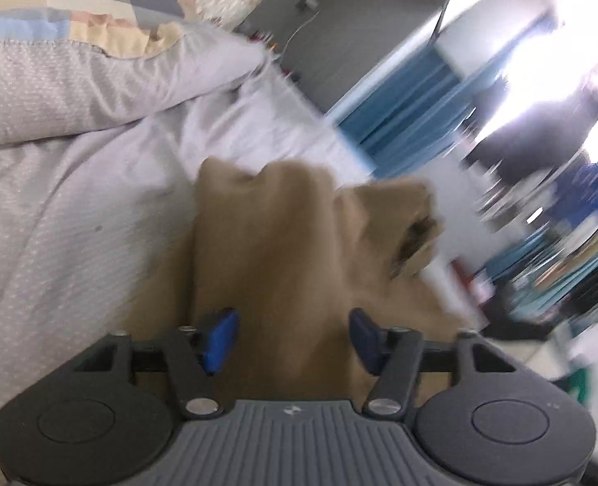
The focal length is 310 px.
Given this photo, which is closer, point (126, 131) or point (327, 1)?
point (126, 131)

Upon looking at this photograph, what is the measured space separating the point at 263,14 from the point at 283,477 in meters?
1.44

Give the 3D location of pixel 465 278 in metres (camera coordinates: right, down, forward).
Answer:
(1.319, 0.283, 2.158)

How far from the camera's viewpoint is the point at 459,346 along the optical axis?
0.08 m

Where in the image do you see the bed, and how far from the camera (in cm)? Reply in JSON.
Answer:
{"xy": [67, 214], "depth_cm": 17.5}

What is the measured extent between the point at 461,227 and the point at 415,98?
113.7 centimetres

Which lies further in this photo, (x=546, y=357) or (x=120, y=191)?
(x=546, y=357)

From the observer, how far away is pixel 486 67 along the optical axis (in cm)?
160.5

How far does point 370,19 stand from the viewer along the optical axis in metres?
1.15

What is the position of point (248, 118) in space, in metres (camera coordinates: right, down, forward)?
(-0.097, -0.237, 0.547)

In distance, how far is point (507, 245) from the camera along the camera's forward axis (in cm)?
223.6

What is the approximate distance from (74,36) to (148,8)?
0.920 feet

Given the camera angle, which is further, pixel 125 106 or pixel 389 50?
pixel 389 50

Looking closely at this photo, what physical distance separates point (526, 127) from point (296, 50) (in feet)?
3.90

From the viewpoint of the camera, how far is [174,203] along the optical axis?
0.28 meters

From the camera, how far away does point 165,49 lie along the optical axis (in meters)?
0.31

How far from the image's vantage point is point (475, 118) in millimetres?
1623

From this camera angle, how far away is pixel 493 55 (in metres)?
1.55
